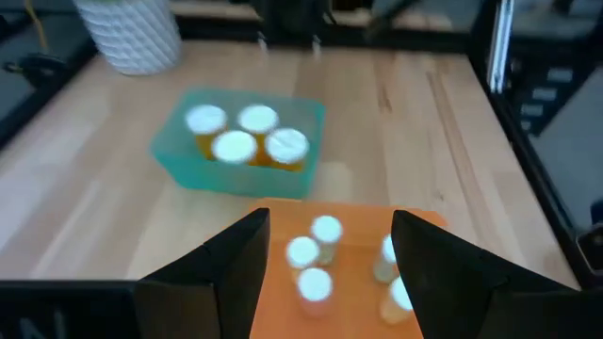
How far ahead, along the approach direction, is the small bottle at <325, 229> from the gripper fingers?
Something like 145 millimetres.
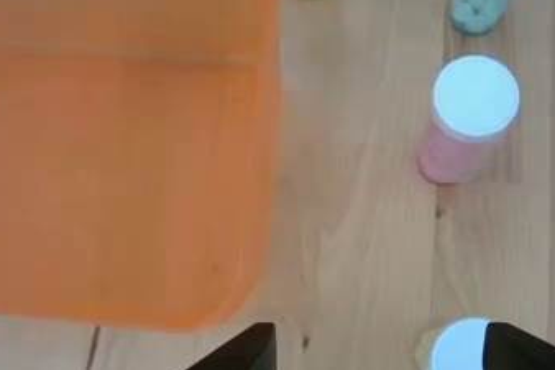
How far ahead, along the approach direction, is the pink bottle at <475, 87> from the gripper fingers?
Something like 76 millimetres.
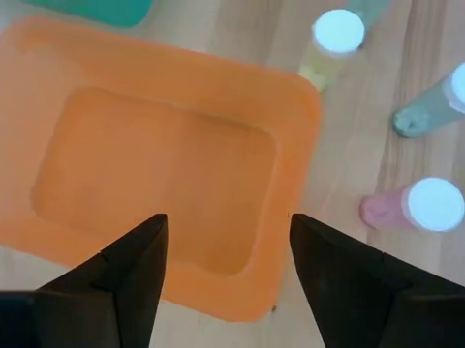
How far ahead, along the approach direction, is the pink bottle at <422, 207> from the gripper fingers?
Something like 42 millimetres.
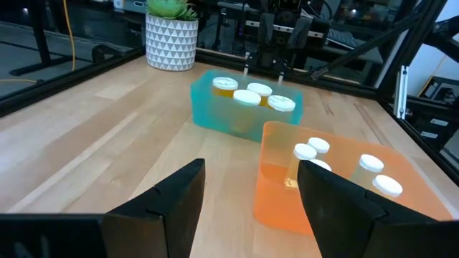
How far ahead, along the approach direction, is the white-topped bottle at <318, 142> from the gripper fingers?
Something like 174 millimetres.
